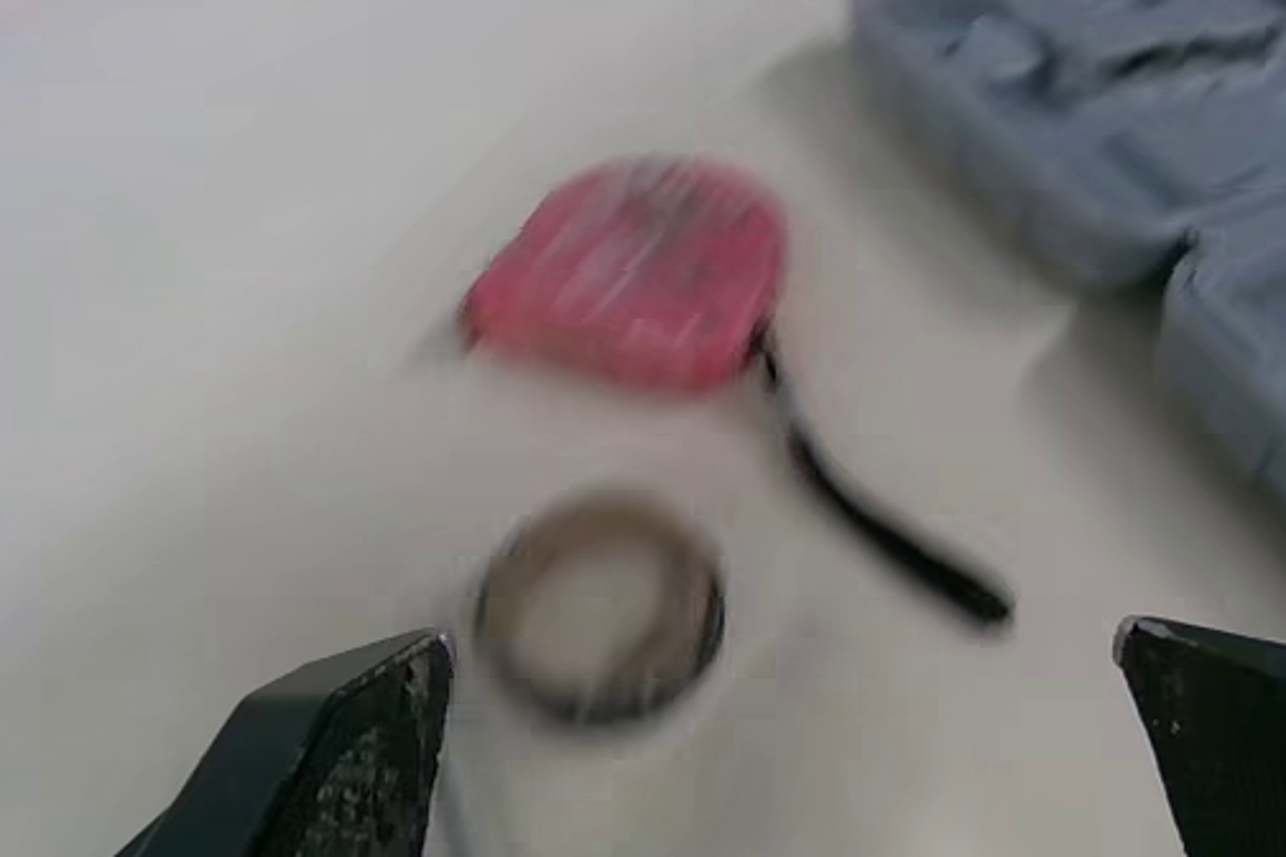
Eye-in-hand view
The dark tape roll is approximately 1.5 inches in width.
